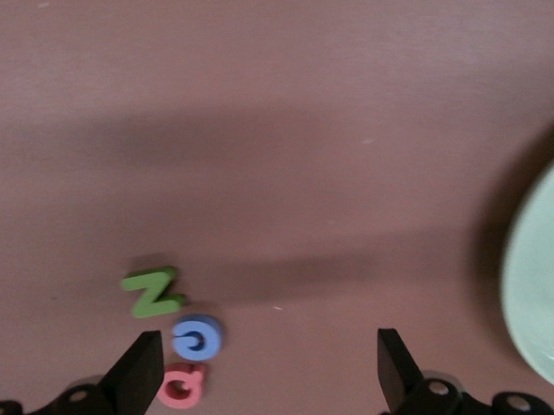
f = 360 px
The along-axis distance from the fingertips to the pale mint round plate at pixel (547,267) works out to 6 cm.
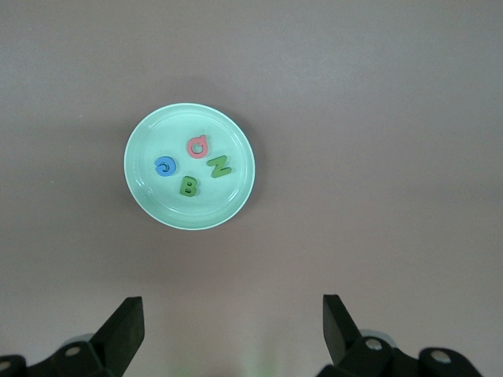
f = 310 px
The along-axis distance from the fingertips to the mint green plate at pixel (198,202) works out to 34 cm.
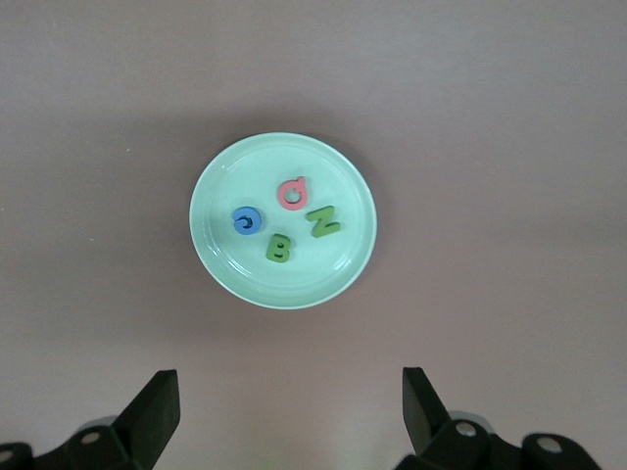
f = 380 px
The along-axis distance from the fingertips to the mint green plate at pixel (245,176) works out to 26 cm.
